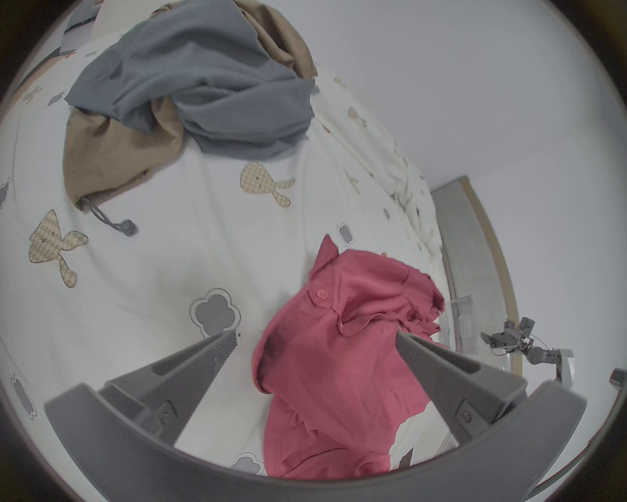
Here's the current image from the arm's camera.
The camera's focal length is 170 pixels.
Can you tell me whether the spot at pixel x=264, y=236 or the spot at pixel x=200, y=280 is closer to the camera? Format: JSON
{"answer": "spot at pixel x=200, y=280"}
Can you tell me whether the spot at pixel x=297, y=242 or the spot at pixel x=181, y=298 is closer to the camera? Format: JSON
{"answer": "spot at pixel x=181, y=298"}
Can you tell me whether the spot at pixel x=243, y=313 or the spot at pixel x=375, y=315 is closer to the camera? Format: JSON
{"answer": "spot at pixel x=243, y=313"}
